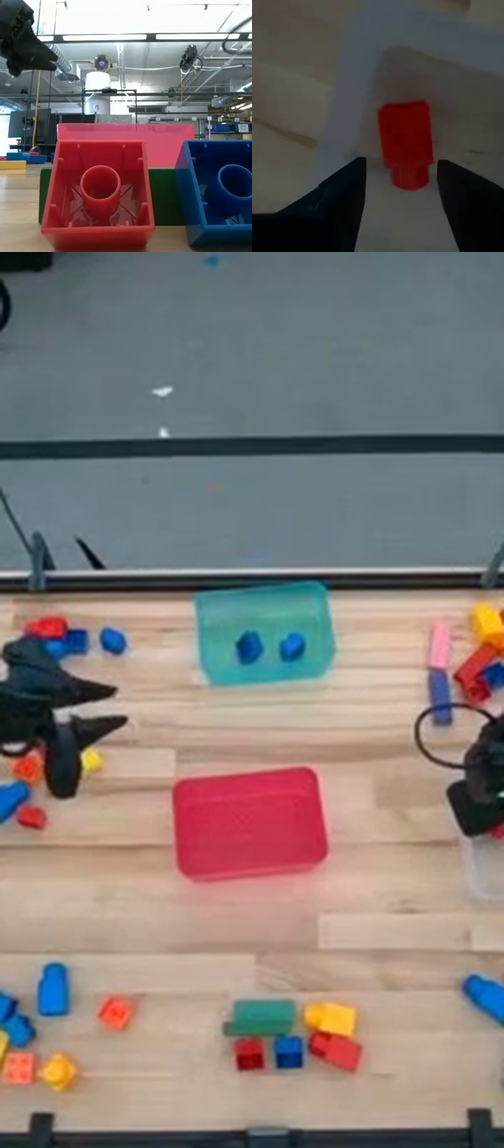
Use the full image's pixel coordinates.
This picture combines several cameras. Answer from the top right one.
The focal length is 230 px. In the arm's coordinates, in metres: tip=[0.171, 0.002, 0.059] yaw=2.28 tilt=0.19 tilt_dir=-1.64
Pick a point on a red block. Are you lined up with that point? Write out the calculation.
Red block: pixel (405, 140)
Going straight down, the gripper lands at: (408, 143)
Gap right in the picture ≈ -0.003 m
Gap up in the picture ≈ 0.001 m
Picture right, in the arm's axes = (cos(yaw), sin(yaw)) = (cos(2.28), sin(2.28)) = (-0.651, 0.759)
Picture up, in the arm's axes = (-sin(yaw), cos(yaw)) = (-0.759, -0.651)
Move = gap right × picture right + gap up × picture up = -0.003 × (-0.651, 0.759) + 0.001 × (-0.759, -0.651) = (0.001, -0.003) m
Target = tip + move = (0.171, 0.002) + (0.001, -0.003) = (0.172, -0.001) m
Distance to move = √(0.001² + (-0.003)²) = 0.003 m
Lined up (within 0.02 m)? 0.003 < 0.02, so yes
